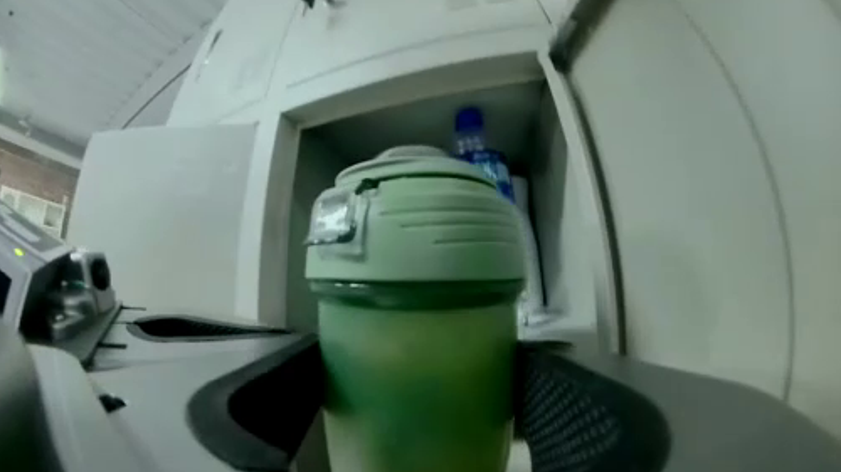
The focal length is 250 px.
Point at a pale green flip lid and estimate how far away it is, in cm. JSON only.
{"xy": [402, 217], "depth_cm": 6.4}
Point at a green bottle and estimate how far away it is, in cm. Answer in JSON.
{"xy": [417, 246], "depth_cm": 6.3}
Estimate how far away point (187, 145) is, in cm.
21.2
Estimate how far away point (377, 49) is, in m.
0.210
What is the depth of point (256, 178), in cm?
21.6
